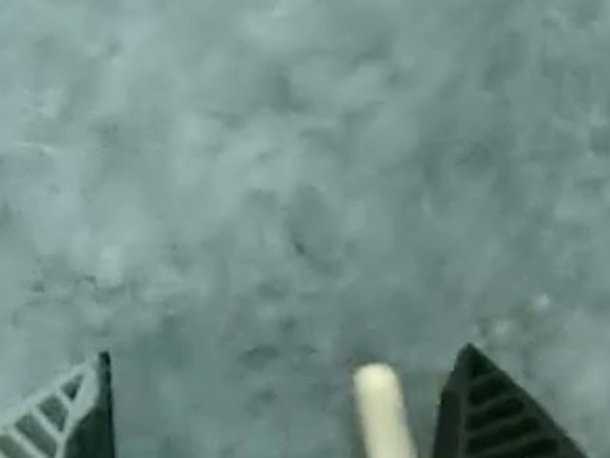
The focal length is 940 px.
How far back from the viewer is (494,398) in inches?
4.75

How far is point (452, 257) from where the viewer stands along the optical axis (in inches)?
5.43

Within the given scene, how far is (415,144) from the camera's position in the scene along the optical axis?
0.14 m

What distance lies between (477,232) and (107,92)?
0.184ft

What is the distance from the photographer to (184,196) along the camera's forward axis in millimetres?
129

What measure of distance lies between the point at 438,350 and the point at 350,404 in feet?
0.05

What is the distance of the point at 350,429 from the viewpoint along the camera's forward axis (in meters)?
0.14

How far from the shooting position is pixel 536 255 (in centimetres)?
14.1

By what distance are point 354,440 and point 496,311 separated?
1.10 inches

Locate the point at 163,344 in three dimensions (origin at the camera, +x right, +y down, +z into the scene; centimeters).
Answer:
(-2.0, 1.6, 13.0)

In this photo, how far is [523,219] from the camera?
5.50 inches

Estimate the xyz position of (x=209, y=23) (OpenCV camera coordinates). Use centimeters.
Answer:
(-1.3, -2.8, 12.8)

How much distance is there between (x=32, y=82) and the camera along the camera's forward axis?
124 millimetres

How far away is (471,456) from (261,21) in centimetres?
6.3

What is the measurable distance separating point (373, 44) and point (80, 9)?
0.04 meters

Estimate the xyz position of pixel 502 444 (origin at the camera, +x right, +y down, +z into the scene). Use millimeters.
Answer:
(23, 26, 113)

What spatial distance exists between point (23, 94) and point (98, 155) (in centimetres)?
1.3

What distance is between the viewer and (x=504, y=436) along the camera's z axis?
0.11m
